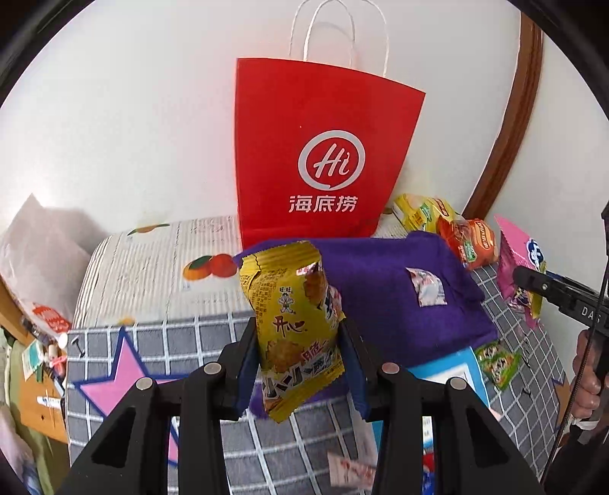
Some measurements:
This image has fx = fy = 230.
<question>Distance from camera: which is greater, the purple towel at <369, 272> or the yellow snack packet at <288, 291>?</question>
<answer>purple towel</answer>
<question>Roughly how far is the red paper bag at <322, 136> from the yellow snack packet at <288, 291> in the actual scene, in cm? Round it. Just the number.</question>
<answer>20</answer>
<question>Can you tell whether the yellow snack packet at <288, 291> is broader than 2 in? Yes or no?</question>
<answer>no</answer>
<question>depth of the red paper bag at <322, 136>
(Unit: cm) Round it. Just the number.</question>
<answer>23</answer>
